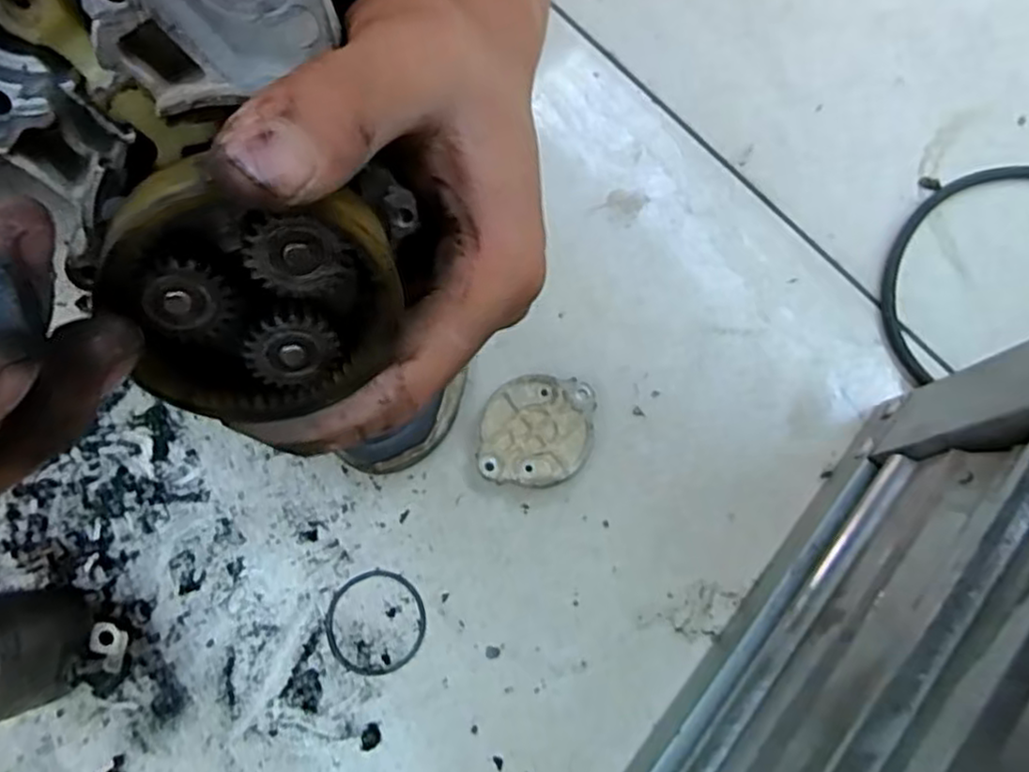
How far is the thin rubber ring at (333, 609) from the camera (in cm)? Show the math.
Opposite edges: (375, 568), (375, 676)
Actual size ≈ 6.2 cm
Apparent size = 676 - 568 = 108 px
Focal length ≈ 720 px
Distance from the camera = focal length * actual size / apparent size = 720 * 6.2 / 108 = 41.3 cm
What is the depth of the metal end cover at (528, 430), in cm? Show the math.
Opposite edges: (479, 430), (593, 430)
Actual size ≈ 6.9 cm
Apparent size = 593 - 479 = 114 px
Distance from the camera = focal length * actual size / apparent size = 720 * 6.9 / 114 = 43.6 cm
